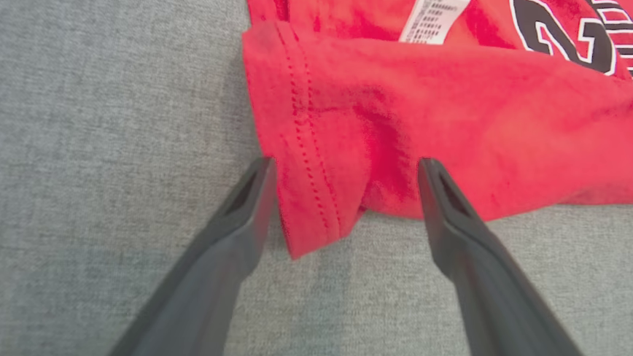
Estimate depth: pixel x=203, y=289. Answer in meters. 0.071 meters.
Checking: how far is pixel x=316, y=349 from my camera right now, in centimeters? 12.9 centimeters.
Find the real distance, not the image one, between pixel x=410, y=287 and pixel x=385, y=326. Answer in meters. 0.018 meters.
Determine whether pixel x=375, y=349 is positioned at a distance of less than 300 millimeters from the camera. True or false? True.
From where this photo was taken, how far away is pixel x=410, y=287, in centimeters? 14.3 centimeters.
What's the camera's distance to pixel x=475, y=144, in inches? 5.8 inches.
